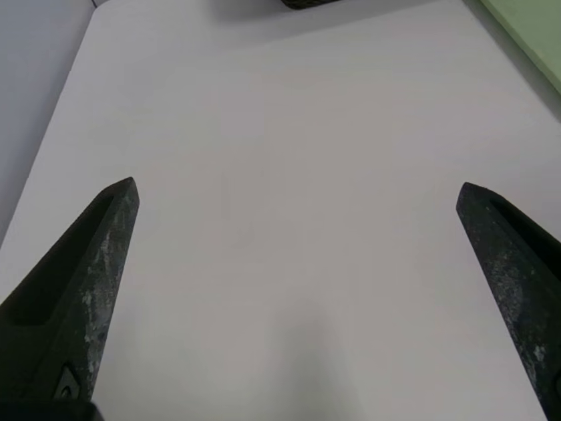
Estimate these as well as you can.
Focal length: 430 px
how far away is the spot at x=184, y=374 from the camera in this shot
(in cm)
23.3 centimetres
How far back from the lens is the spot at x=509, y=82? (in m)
0.325 metres
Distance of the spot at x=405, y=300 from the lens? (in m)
0.237 metres
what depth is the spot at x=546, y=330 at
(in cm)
8.7 centimetres
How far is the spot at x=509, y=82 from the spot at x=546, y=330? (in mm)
291 millimetres
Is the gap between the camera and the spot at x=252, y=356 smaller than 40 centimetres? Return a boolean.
true
